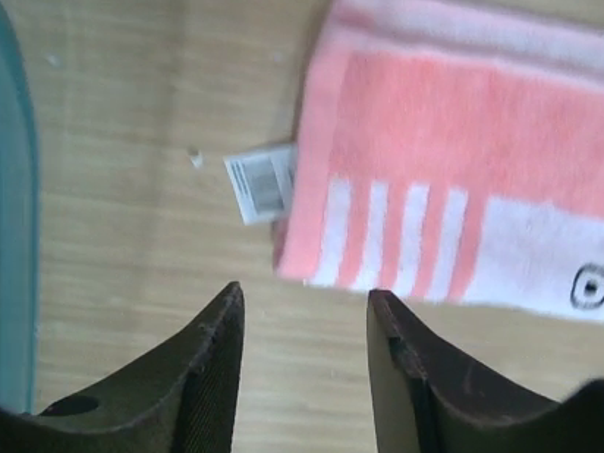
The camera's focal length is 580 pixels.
Q1. What's the length of the vector from the white barcode label at (260, 173) to the pink towel at (505, 159)?
A) 10.3 cm B) 6.8 cm C) 15.6 cm
A1. A

Q2. Is the breadth of the white barcode label at (260, 173) smaller than 1 cm?
A) Yes B) No
A2. B

